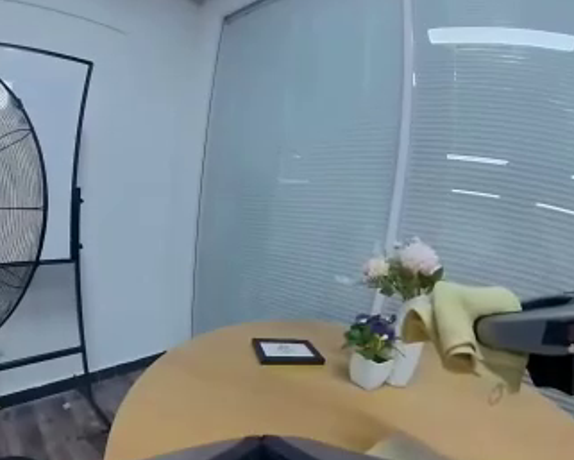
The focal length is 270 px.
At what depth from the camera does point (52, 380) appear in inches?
39.94

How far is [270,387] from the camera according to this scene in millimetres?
429

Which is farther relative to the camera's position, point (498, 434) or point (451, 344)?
point (498, 434)

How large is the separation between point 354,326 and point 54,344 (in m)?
1.478

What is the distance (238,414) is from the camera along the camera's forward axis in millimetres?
335

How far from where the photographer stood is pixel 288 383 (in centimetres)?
45.0

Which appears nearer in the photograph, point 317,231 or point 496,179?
point 496,179

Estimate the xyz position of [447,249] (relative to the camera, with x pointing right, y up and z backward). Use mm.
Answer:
(547, -43, -865)

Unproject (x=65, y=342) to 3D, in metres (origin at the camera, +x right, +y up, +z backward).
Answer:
(-1.167, -0.520, -1.056)

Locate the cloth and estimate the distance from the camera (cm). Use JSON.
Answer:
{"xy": [465, 324], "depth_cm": 20.5}

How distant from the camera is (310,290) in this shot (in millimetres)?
1124

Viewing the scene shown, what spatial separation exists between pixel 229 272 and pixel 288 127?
0.781 m

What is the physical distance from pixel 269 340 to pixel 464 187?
0.813 metres

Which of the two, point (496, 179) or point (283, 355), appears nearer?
point (283, 355)

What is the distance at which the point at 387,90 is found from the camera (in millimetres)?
1047

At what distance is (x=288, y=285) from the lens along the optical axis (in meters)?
1.191

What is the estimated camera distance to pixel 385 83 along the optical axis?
1054 millimetres

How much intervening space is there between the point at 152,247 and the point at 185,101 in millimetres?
904
